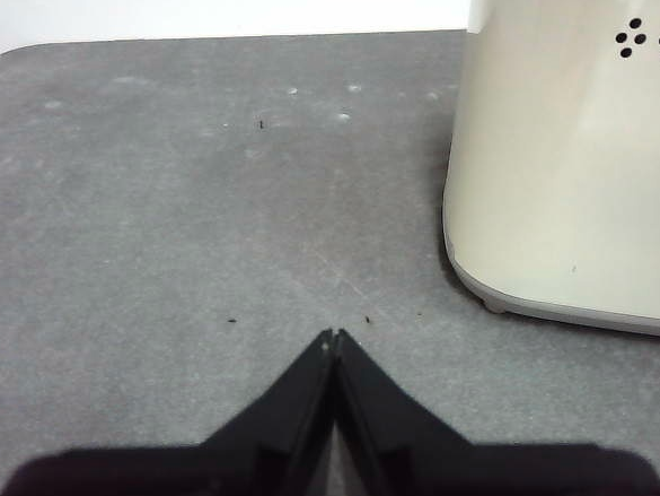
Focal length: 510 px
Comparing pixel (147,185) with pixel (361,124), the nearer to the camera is pixel (147,185).
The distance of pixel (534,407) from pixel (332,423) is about 5.5 inches.
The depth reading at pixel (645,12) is 6.4 inches.
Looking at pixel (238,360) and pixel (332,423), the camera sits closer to pixel (332,423).
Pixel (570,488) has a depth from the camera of 2.1 inches.
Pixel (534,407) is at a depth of 8.9 inches.
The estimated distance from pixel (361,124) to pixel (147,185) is 7.5 inches.
